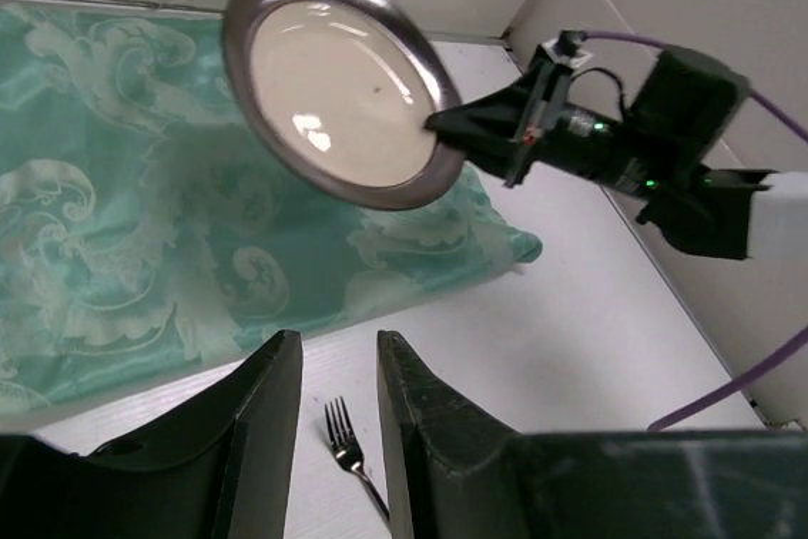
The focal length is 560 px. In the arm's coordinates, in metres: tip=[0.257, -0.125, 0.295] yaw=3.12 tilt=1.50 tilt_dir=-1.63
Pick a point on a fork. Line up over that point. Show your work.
Fork: at (351, 455)
Where the gripper would land: (169, 531)
Offset right in the image: about 0.131 m
Offset up in the image: about 0.066 m
Image right, in the arm's axes = (cos(yaw), sin(yaw)) = (cos(3.12), sin(3.12)) = (-1.000, 0.022)
Image up, in the arm's axes = (-sin(yaw), cos(yaw)) = (-0.022, -1.000)
Move = offset right * image right + offset up * image up = 0.131 * (-1.000, 0.022) + 0.066 * (-0.022, -1.000) = (-0.132, -0.063) m
Target = tip + move = (0.257, -0.125) + (-0.132, -0.063) = (0.125, -0.188) m
Length of the move = sqrt((-0.132)^2 + (-0.063)^2) = 0.146 m
Lined up to begin with (within 0.02 m)? 0.146 >= 0.02, so no
